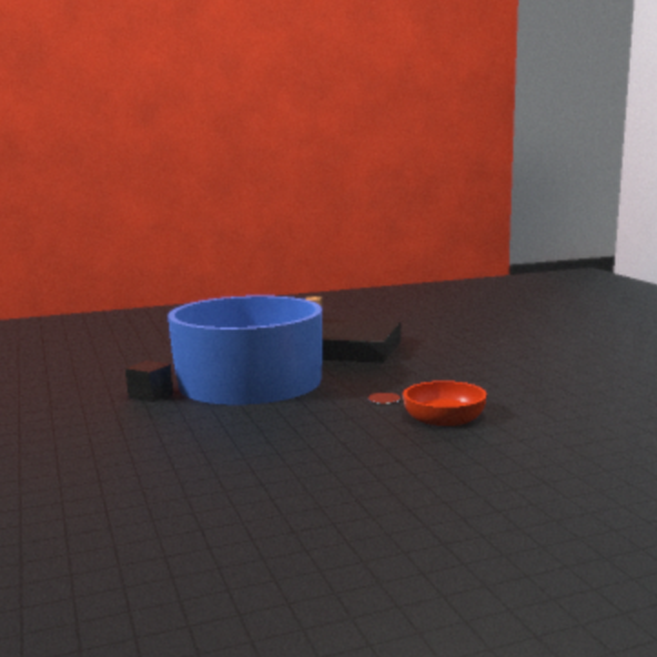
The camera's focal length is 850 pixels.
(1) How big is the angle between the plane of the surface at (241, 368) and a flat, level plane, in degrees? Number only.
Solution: 87
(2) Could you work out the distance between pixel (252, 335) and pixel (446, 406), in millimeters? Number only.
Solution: 152
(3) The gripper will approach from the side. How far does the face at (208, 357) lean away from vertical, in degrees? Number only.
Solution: 2
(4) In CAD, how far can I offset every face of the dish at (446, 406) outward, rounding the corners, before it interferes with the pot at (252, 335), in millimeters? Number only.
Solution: 85
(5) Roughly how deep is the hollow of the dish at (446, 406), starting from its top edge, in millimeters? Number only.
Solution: 12
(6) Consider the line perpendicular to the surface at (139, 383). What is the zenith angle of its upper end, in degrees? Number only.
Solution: 90
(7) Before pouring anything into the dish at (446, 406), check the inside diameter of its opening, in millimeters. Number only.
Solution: 54
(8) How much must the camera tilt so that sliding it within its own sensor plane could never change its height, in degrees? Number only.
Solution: 76
